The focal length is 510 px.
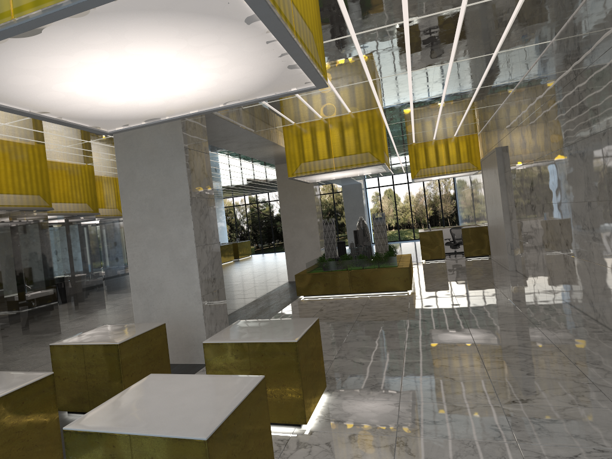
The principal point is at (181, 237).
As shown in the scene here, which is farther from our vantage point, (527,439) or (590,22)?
(590,22)

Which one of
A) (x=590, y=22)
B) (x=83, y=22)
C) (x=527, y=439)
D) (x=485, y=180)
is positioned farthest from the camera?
(x=485, y=180)

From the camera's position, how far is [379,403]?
7.05 metres

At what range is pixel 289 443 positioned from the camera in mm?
6089

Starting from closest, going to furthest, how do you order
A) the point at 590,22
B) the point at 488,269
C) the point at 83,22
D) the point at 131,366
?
1. the point at 83,22
2. the point at 131,366
3. the point at 590,22
4. the point at 488,269

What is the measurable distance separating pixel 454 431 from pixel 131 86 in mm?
5314

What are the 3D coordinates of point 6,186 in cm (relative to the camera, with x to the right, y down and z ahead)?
(-489, -141, 1421)

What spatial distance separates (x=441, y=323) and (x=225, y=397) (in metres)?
8.91

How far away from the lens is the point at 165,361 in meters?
8.68

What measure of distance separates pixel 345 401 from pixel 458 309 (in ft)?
23.9

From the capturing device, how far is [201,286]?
1029 cm

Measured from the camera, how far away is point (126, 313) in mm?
18789

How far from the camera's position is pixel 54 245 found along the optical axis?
2416 centimetres

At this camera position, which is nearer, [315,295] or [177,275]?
[177,275]

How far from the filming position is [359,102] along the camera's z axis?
14844 mm

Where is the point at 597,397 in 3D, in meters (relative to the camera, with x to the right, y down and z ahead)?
(5.23, 2.02, 6.43)

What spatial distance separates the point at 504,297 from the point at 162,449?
43.7 ft

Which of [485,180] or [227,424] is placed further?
[485,180]

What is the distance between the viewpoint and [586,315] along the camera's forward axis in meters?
10.8

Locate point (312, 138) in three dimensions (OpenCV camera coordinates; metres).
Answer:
(4.33, -3.26, 16.84)

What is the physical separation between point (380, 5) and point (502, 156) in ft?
44.6

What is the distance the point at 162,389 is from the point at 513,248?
18412 mm

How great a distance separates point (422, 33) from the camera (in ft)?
31.5
